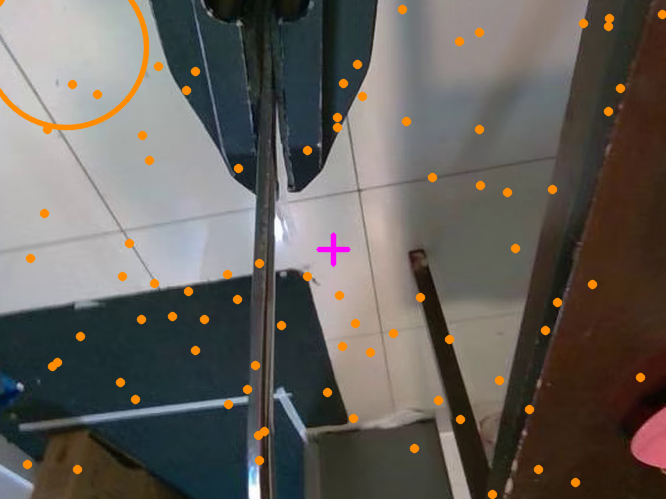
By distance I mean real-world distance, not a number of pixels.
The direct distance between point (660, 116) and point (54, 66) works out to 91.9 cm.
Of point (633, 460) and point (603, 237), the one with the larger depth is point (633, 460).
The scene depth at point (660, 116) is 20.2 cm.
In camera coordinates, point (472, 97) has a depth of 92.9 cm.
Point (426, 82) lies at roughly 90.3 cm from the camera.
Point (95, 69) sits 84.7 cm from the camera.
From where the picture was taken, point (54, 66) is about 83.9 cm away.
